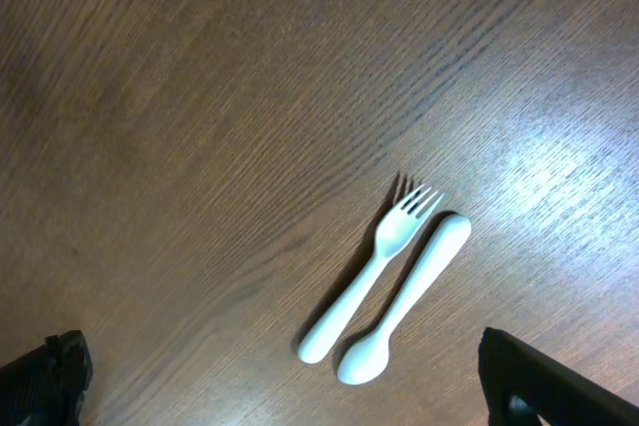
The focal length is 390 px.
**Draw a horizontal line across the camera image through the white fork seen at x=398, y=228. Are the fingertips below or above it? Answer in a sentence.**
In the camera image, the fingertips are below the white fork seen at x=398, y=228.

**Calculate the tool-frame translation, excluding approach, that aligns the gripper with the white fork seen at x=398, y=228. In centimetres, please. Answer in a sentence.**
To line the gripper up with the white fork seen at x=398, y=228 in its own frame, it should move 8.1 centimetres right and 4.5 centimetres down.

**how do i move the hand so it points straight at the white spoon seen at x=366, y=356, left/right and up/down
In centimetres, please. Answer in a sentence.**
The lateral and vertical move bringing the gripper in line with the white spoon seen at x=366, y=356 is 6.8 centimetres right and 14.9 centimetres down.

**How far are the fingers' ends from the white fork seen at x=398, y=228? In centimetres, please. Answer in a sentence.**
The gap between the jaw tips and the white fork seen at x=398, y=228 is about 18.1 centimetres.

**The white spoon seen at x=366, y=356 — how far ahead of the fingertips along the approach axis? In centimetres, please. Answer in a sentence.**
The remaining forward travel before the fingers are even with the white spoon seen at x=366, y=356 is 14.6 centimetres.

